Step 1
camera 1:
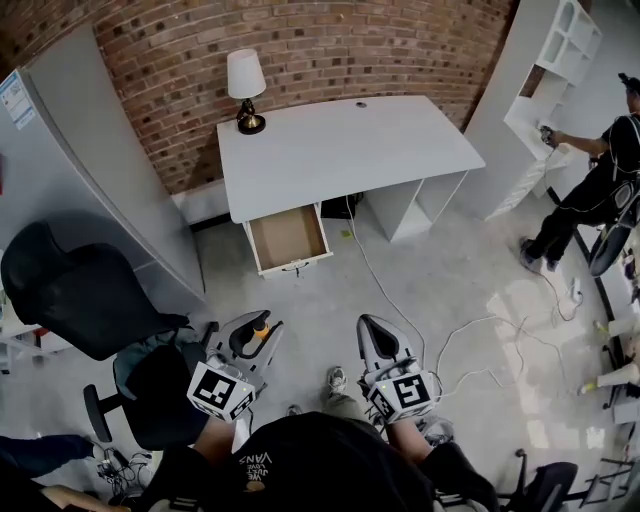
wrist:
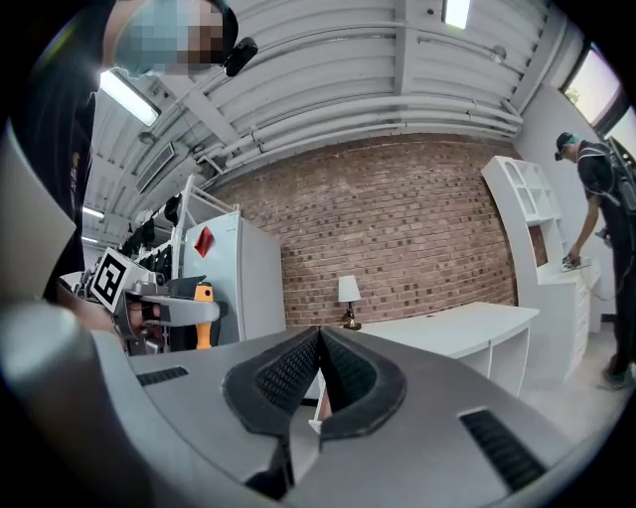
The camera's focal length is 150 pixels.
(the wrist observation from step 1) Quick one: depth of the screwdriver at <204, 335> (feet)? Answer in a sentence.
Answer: It's about 0.5 feet away.
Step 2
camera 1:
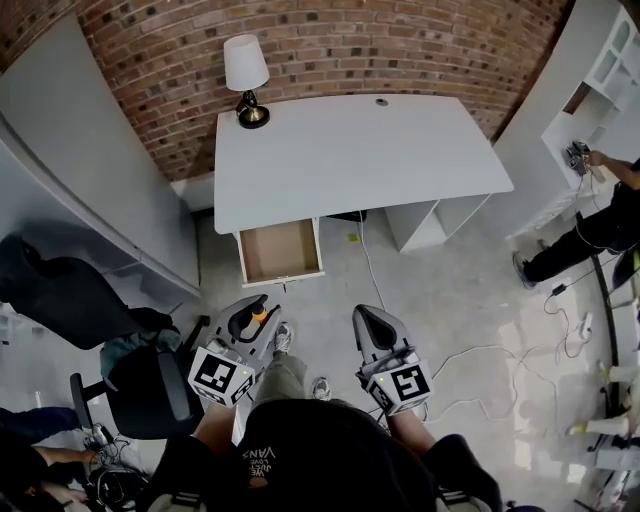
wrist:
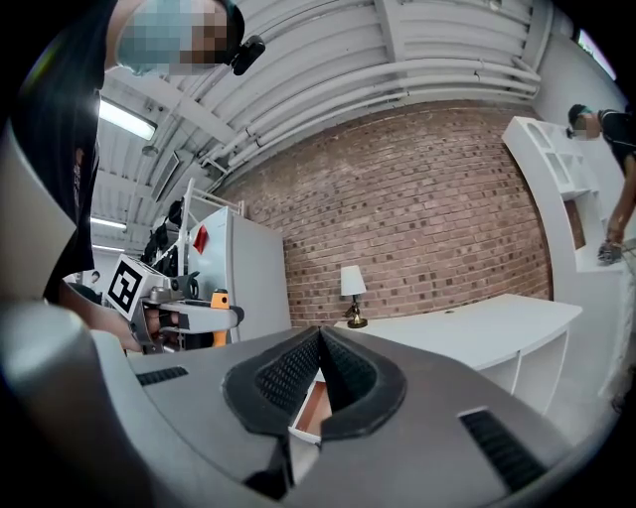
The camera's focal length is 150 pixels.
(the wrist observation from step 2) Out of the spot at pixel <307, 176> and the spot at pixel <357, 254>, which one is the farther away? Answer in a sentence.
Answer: The spot at pixel <307, 176> is the more distant one.
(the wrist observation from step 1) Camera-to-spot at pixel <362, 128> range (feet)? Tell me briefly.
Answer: Looks like 4.1 feet.
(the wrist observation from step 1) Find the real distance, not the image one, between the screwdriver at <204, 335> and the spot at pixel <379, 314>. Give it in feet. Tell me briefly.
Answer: 3.8 feet or so.
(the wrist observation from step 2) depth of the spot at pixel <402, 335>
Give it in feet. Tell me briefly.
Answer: Looks like 2.0 feet.
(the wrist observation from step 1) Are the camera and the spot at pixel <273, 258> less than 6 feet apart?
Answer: Yes
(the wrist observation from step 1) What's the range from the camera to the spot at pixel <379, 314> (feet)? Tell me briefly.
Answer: 3.5 feet from the camera.
